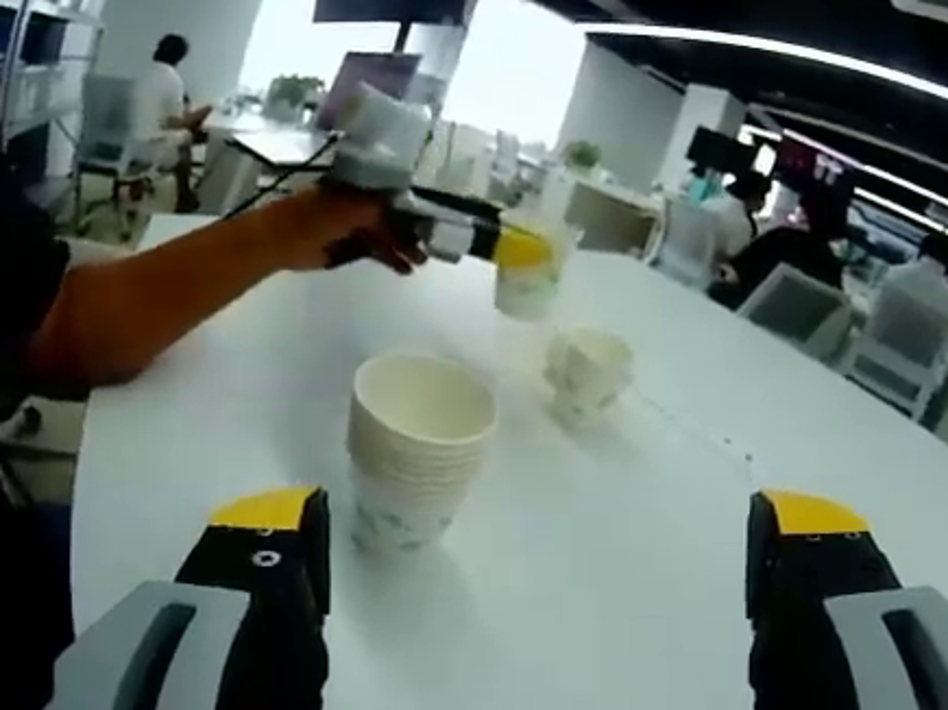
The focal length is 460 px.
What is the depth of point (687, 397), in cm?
57.4
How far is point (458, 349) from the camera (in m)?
0.519
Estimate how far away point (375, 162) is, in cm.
31.6
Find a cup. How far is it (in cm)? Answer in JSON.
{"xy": [589, 360], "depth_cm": 42.5}
